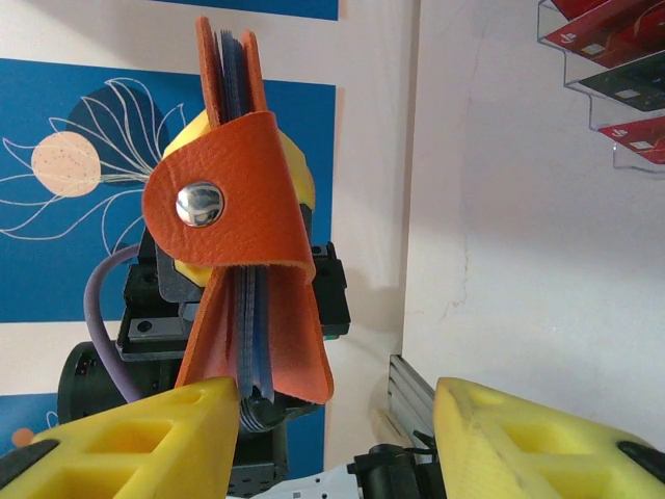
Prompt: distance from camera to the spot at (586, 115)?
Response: Estimated at 13.0 in.

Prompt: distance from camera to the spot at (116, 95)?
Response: Estimated at 25.5 in.

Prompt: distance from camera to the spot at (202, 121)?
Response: Estimated at 5.6 in.

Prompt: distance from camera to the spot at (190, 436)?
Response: Estimated at 2.6 in.

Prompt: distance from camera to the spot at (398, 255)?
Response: Estimated at 30.4 in.

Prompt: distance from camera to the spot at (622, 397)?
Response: Estimated at 11.5 in.

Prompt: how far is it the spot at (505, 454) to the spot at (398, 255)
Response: Best guess: 28.3 in.

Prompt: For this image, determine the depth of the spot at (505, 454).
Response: The camera is 2.4 in from the spot at (505, 454).

